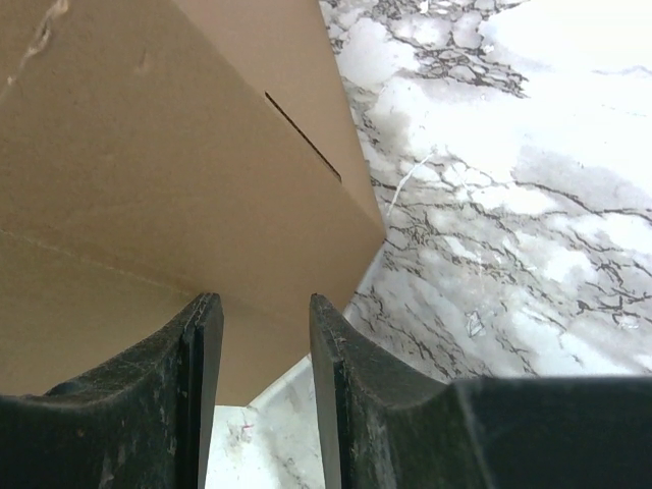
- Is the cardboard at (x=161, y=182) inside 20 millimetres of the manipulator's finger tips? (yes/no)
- No
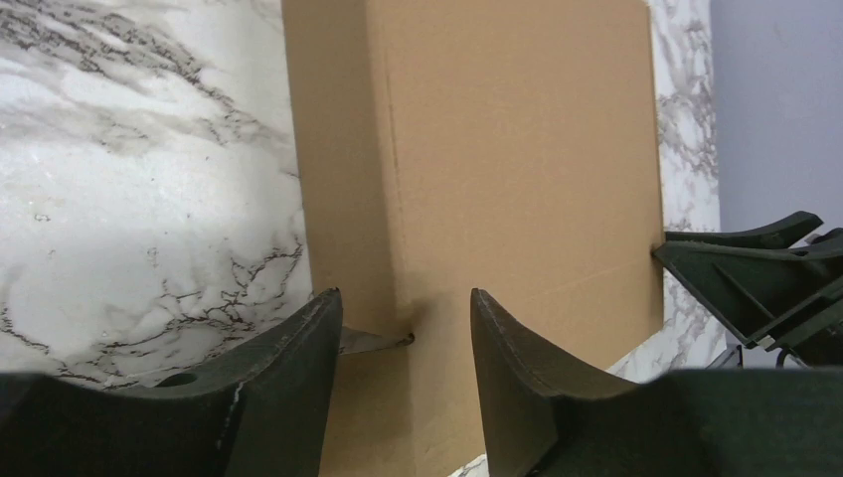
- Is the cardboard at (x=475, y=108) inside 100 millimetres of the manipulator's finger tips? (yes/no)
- Yes
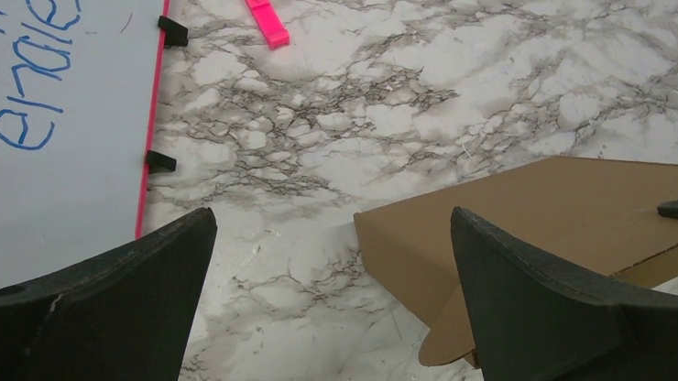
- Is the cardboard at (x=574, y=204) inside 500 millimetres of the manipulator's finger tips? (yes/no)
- Yes
